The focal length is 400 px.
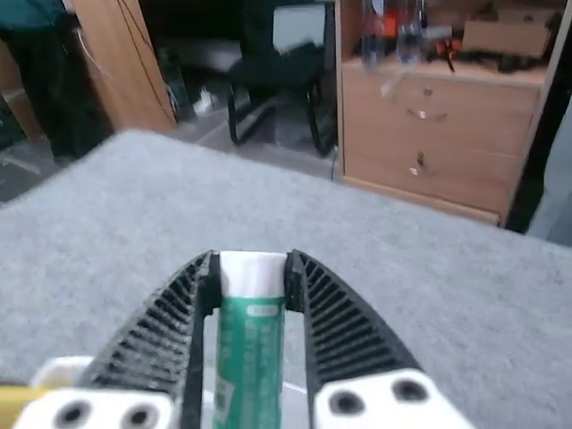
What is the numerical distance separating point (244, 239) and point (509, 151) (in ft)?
3.076

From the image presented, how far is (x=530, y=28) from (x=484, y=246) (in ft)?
2.848

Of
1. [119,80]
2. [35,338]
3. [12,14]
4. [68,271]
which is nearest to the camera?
[35,338]

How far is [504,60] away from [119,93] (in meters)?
1.596

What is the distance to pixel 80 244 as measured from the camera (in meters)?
0.505

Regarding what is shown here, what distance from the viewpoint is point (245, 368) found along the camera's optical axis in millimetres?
126

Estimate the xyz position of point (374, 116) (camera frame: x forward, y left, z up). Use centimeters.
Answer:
(128.3, -29.4, 30.1)

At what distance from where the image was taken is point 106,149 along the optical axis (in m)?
0.690

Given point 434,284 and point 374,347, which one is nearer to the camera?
point 374,347

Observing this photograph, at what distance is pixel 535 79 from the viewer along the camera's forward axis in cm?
100.7

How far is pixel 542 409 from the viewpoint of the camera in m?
0.301

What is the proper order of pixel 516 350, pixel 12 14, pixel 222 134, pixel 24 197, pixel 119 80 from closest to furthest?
pixel 516 350 → pixel 24 197 → pixel 12 14 → pixel 119 80 → pixel 222 134

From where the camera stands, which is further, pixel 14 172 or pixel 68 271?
pixel 14 172

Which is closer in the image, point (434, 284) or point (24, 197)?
point (434, 284)

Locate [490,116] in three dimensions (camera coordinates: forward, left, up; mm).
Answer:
(1085, -557, 254)

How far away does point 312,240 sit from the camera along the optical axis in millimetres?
467

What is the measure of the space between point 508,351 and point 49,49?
1.963 metres

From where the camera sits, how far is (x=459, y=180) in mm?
1248

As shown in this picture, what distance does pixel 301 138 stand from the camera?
6.735ft

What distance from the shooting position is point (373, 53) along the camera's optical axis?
1235 millimetres

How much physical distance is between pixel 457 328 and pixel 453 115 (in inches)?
36.51

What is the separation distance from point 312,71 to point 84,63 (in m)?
1.022

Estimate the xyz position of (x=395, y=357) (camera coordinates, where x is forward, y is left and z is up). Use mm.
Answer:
(89, -25, -32)
